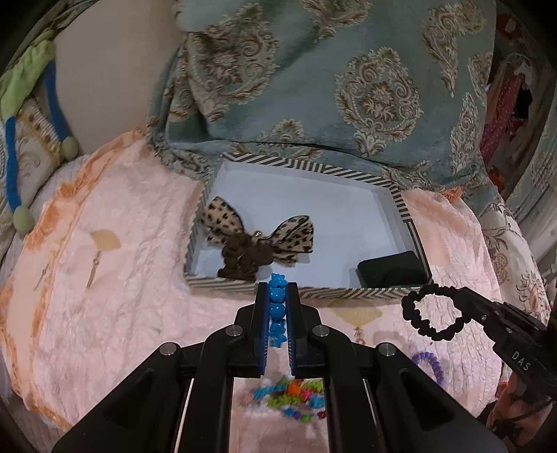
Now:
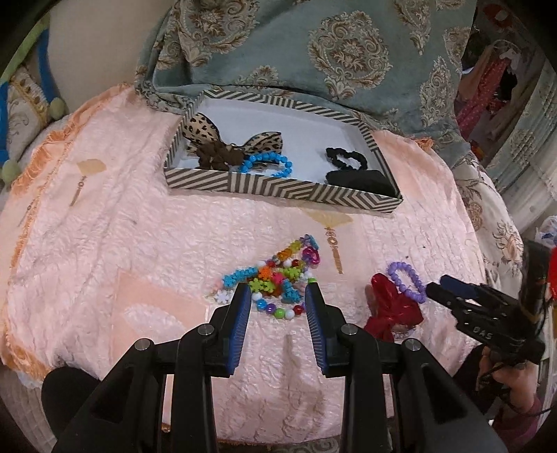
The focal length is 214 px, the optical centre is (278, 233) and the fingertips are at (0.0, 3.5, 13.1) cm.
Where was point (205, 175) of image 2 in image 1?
[230, 284]
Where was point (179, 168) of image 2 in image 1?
[201, 274]
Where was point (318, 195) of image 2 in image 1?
[350, 295]
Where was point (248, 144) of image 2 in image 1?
[275, 234]
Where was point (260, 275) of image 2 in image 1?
[289, 392]
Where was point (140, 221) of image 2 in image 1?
[163, 330]
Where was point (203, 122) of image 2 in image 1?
[223, 209]
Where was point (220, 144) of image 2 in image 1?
[245, 238]
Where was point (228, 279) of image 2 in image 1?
[258, 393]
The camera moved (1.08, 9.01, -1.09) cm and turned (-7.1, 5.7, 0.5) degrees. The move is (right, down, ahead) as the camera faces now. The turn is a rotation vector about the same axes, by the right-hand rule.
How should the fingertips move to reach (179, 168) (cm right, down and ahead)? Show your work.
In image 1: (201, 274)
Lens distortion: too large to triangulate
Estimated depth ≈ 20.9 cm
Right of the camera ≈ -10.9 cm
Down from the camera ≈ -7.1 cm
Offset = (right, down, depth) − fingertips = (-10.9, -7.1, 20.9) − (0.0, 3.5, 13.1) = (-10.9, -10.6, 7.8) cm
Between the fingers? no
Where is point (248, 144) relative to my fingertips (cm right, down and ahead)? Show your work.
In image 1: (275, 234)
Lens distortion: too large to triangulate
Estimated depth ≈ 26.7 cm
Right of the camera ≈ -4.1 cm
Down from the camera ≈ -12.0 cm
Offset = (right, down, depth) − fingertips = (-4.1, -12.0, 26.7) − (0.0, 3.5, 13.1) = (-4.1, -15.5, 13.6) cm
Between the fingers? no
